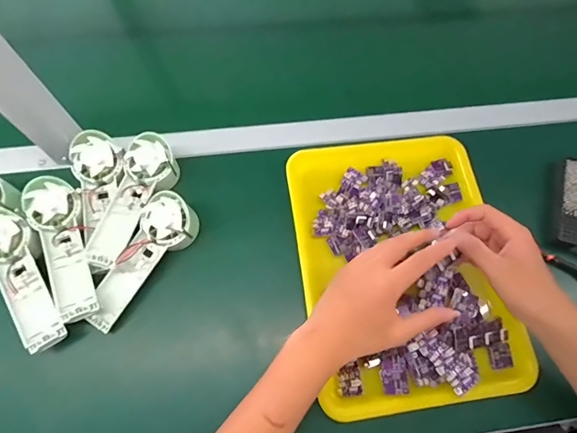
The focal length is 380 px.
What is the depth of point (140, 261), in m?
0.435
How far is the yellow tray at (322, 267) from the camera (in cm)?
48.5
